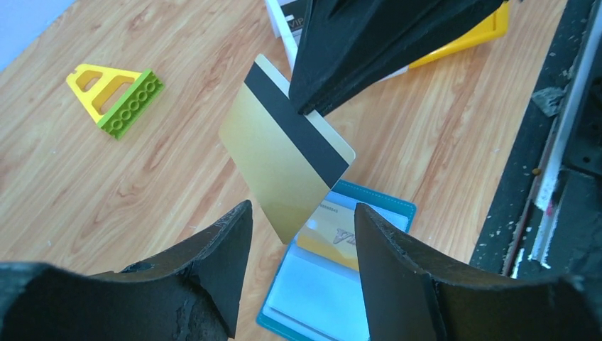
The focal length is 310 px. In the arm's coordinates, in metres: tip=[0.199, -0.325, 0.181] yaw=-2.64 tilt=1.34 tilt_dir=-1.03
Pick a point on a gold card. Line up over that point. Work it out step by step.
Gold card: pixel (293, 156)
Going straight down, the gripper lands at: (303, 209)
Gap right in the picture ≈ -0.001 m
Gap up in the picture ≈ 0.017 m
Picture right, in the arm's axes = (cos(yaw), sin(yaw)) = (cos(-2.64), sin(-2.64)) = (-0.877, -0.481)
Picture up, in the arm's axes = (-sin(yaw), cos(yaw)) = (0.481, -0.877)
Move = gap right × picture right + gap up × picture up = -0.001 × (-0.877, -0.481) + 0.017 × (0.481, -0.877) = (0.009, -0.014) m
Target = tip + move = (0.199, -0.325) + (0.009, -0.014) = (0.208, -0.339) m
Distance to move = √(0.009² + (-0.014)²) = 0.017 m
Lined up before moving (within 0.02 m)? 0.017 < 0.02, so yes
